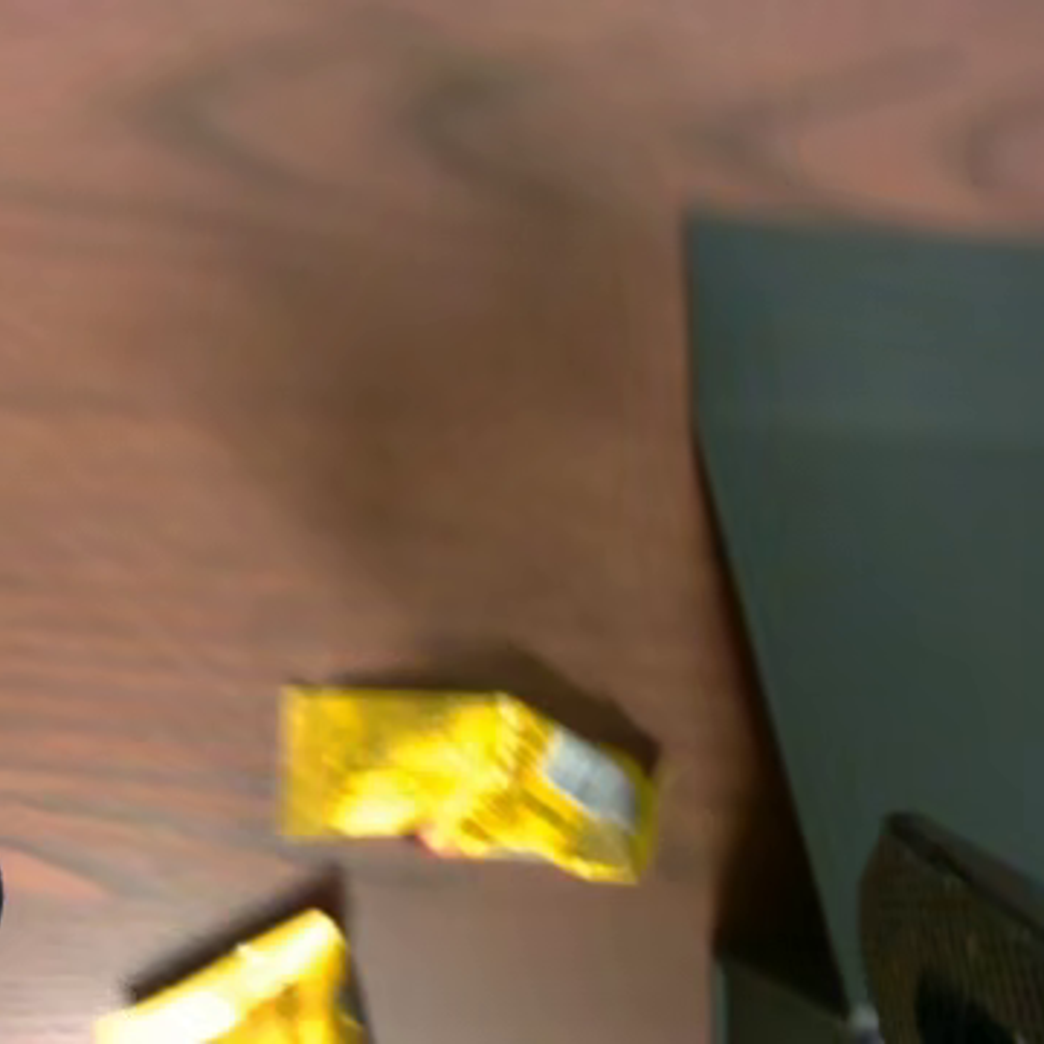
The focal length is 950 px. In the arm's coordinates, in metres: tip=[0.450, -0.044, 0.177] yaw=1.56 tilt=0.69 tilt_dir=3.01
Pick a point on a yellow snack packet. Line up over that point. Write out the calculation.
Yellow snack packet: pixel (450, 769)
Going straight down, the gripper lands at: (356, 786)
Gap right in the image ≈ 0.026 m
Gap up in the image ≈ 0.004 m
Image right, in the arm's axes = (cos(yaw), sin(yaw)) = (cos(1.56), sin(1.56)) = (0.011, 1.000)
Image up, in the arm's axes = (-sin(yaw), cos(yaw)) = (-1.000, 0.011)
Move = gap right × image right + gap up × image up = 0.026 × (0.011, 1.000) + 0.004 × (-1.000, 0.011) = (-0.004, 0.026) m
Target = tip + move = (0.450, -0.044) + (-0.004, 0.026) = (0.446, -0.018) m
Length of the move = √((-0.004)² + 0.026²) = 0.026 m
Lined up to begin with (within 0.02 m)? 0.026 ≥ 0.02, so no
